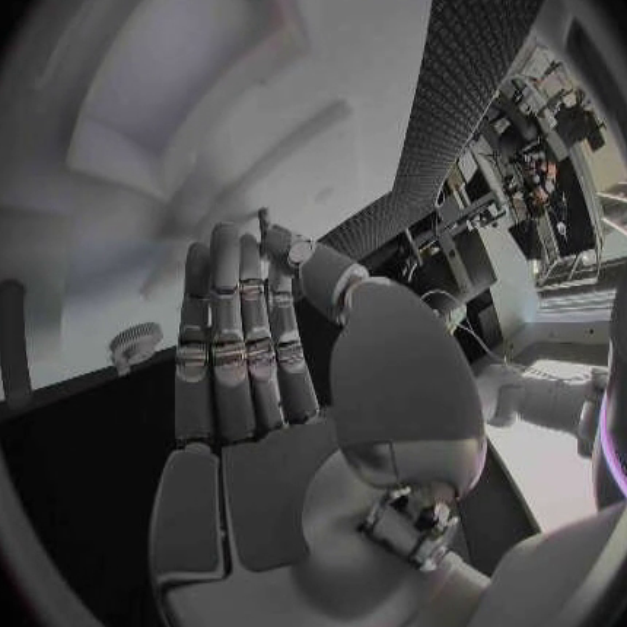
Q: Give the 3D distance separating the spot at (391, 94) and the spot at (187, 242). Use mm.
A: ~149 millimeters
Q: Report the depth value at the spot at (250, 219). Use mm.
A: ~130 millimeters
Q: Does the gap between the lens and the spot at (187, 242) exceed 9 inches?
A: nope
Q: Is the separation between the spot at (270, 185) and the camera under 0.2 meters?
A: yep
